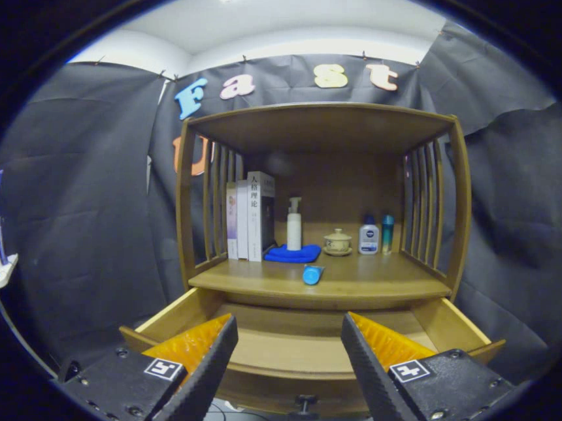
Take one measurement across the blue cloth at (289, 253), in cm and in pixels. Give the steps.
Real size ≈ 15.1 cm
Edges: (266, 253), (319, 253)
Size in the image = 319 − 266 = 53 px
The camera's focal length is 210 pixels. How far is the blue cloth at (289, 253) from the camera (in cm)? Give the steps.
Distance from the camera = focal length × real size ÷ size in the image = 210 × 15.1 ÷ 53 = 59.8 cm
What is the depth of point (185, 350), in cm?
8.8
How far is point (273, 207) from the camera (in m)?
0.692
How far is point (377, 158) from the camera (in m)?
0.619
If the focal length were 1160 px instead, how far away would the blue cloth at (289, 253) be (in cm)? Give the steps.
Distance from the camera = focal length × real size ÷ size in the image = 1160 × 15.1 ÷ 53 = 330.5 cm
